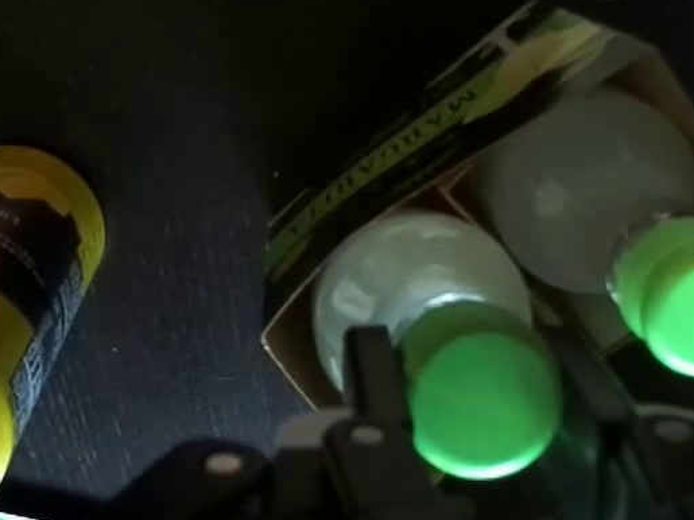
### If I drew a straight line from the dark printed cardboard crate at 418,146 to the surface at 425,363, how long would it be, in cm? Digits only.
12.2

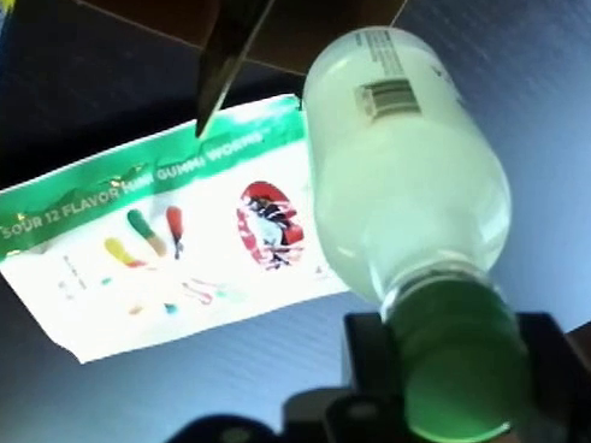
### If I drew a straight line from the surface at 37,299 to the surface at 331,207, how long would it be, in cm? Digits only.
33.9

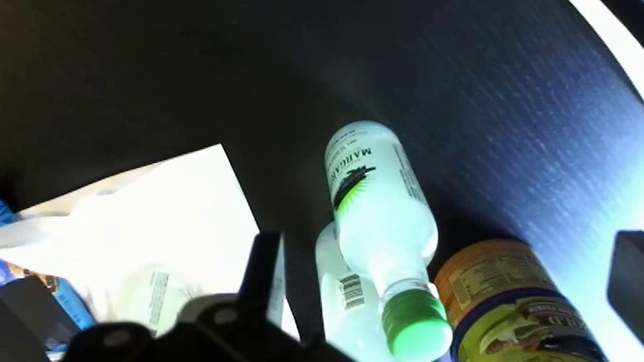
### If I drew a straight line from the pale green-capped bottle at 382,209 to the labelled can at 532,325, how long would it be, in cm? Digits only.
12.8

